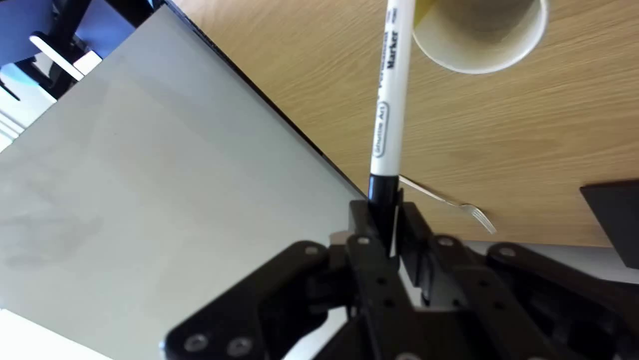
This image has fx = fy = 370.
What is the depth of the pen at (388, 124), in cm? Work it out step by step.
Physical span ≈ 1.2 cm
Endpoints: (374, 123), (403, 125)
Span in the image = sqrt((403 - 374)^2 + (125 - 123)^2) = 29 px
Distance from the camera = focal length * physical span / span in the image = 370 * 1.2 / 29 = 15.3 cm
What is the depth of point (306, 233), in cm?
94.2
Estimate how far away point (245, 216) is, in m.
0.849
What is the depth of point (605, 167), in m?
0.469
